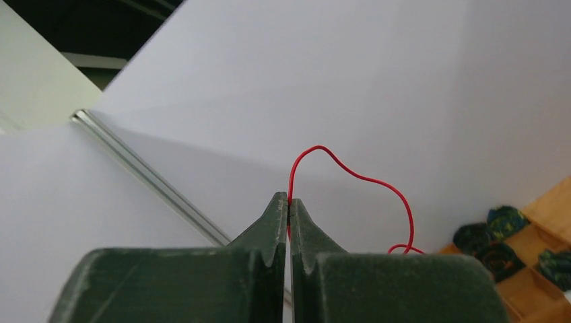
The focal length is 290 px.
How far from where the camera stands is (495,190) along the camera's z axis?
748 millimetres

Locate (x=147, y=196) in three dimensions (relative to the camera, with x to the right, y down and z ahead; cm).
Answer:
(-32.5, 7.2, 65.7)

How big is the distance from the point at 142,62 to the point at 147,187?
0.279m

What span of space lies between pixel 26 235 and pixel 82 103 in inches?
33.02

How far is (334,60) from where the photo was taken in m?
0.643

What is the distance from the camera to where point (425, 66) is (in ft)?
2.146

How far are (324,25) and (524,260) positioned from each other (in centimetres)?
66.4

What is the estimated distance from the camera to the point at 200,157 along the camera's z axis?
27.38 inches

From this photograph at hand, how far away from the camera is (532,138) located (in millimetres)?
711

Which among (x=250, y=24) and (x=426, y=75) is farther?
(x=426, y=75)

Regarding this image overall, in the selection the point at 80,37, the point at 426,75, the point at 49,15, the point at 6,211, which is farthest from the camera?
the point at 80,37

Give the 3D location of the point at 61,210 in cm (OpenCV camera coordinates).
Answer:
(-37.4, 7.6, 46.9)

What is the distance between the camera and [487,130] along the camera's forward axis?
2.304ft

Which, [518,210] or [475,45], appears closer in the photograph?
[475,45]

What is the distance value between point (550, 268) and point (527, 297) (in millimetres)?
91

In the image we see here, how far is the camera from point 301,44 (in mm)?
629

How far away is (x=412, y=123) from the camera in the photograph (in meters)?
0.692
